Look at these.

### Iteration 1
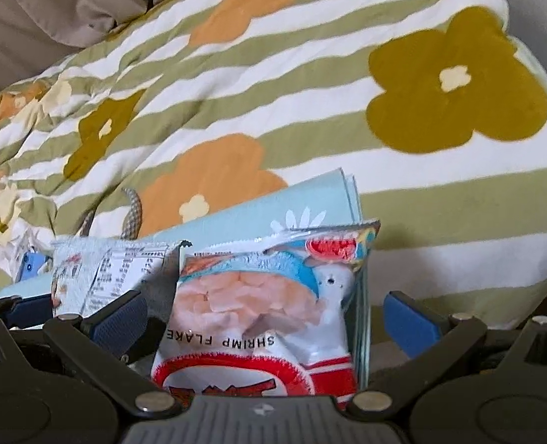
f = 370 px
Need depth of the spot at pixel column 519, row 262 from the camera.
I'd estimate 0.363 m.
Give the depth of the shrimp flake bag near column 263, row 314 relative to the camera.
Close to 0.129 m.
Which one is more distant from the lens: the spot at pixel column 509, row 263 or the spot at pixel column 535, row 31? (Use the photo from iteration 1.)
The spot at pixel column 535, row 31 is the more distant one.

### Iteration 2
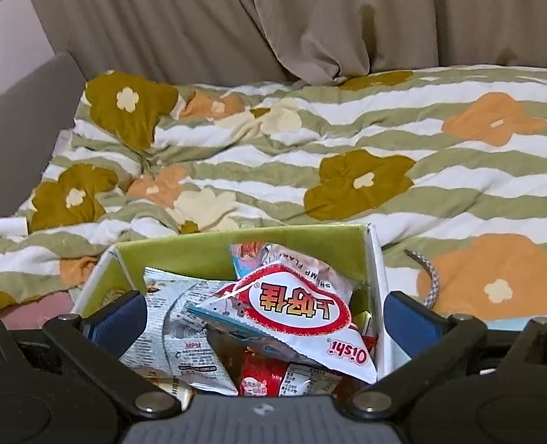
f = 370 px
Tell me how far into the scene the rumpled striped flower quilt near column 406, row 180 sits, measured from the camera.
The depth is 0.718 m.
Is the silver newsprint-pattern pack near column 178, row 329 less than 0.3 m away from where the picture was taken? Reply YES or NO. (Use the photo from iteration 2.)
YES
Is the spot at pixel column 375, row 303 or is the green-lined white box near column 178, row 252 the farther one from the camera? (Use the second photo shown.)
The green-lined white box near column 178, row 252, it's more distant.
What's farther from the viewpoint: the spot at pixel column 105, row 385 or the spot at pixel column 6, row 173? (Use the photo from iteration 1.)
The spot at pixel column 6, row 173.
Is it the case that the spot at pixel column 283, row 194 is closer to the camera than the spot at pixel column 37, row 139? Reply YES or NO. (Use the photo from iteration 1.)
YES
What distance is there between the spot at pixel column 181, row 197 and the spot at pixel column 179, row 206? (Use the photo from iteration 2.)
Estimated: 0.034 m.
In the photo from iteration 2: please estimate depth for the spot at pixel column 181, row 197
It's about 0.871 m away.
